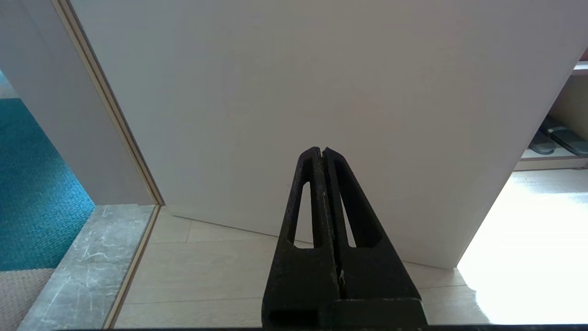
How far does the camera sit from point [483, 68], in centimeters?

It's 50.0cm away.

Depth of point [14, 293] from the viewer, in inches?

About 33.6in from the camera.

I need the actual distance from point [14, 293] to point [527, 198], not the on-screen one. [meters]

~1.661m

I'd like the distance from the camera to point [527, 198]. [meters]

1.047m.

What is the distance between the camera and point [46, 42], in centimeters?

It's roughly 70.2cm from the lens.

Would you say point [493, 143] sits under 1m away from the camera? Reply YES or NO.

YES.

